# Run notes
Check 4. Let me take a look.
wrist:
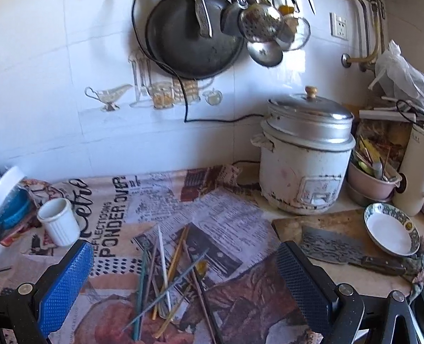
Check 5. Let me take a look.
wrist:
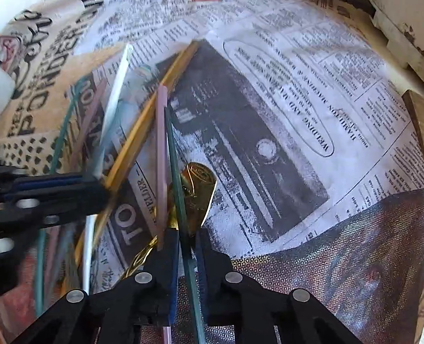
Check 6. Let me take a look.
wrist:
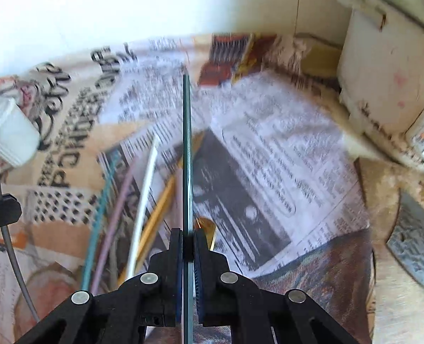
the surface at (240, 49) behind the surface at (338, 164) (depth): 10 centimeters
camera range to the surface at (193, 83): 33 centimeters
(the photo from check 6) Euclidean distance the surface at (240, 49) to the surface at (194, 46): 8 centimeters
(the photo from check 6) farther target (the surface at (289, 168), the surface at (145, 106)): the surface at (145, 106)
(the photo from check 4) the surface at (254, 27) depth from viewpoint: 44 centimeters
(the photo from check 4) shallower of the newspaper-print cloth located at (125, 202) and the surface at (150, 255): the surface at (150, 255)
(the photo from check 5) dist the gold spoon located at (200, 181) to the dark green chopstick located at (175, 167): 2 centimeters
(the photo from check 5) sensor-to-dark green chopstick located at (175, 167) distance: 14 centimeters
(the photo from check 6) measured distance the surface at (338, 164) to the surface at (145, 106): 28 centimeters
